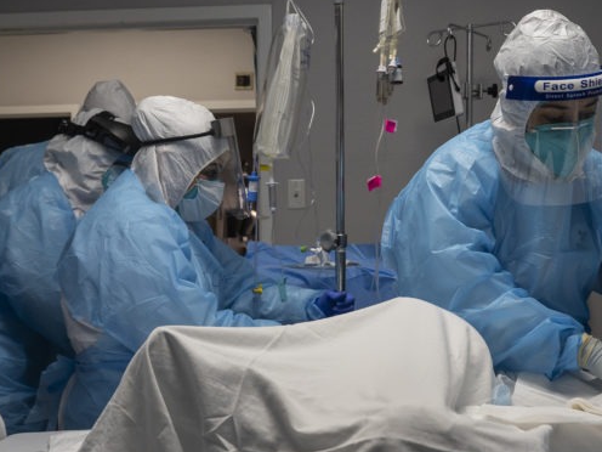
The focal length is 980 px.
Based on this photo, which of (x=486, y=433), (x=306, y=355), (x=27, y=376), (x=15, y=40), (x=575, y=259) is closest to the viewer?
(x=486, y=433)

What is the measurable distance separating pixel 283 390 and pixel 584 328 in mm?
1313

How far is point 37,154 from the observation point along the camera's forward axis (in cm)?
391

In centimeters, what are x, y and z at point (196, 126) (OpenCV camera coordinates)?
(-34, -32, 317)

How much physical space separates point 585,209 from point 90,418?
159cm

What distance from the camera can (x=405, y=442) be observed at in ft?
4.42

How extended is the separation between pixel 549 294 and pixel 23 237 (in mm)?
1839

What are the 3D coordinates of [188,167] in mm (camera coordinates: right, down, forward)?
(-360, -188, 3149)

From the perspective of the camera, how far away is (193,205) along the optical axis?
3256 millimetres

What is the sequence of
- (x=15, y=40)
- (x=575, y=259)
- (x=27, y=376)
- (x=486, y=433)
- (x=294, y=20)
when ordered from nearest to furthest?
(x=486, y=433)
(x=575, y=259)
(x=294, y=20)
(x=27, y=376)
(x=15, y=40)

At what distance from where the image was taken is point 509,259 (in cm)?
253

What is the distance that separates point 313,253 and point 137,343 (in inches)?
38.5

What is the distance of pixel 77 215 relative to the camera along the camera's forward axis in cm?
354

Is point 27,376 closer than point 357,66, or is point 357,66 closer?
point 27,376

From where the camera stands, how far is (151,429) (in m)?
1.46

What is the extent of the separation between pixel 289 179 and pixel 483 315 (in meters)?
2.30

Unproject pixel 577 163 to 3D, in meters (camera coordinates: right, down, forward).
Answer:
(0.69, -0.16, 2.44)

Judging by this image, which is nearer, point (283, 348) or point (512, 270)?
point (283, 348)

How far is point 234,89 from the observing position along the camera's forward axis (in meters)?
6.54

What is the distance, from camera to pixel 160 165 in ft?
10.3

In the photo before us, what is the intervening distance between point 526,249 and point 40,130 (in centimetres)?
433

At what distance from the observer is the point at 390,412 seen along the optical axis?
1.39 m

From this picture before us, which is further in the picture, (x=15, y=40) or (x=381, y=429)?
(x=15, y=40)
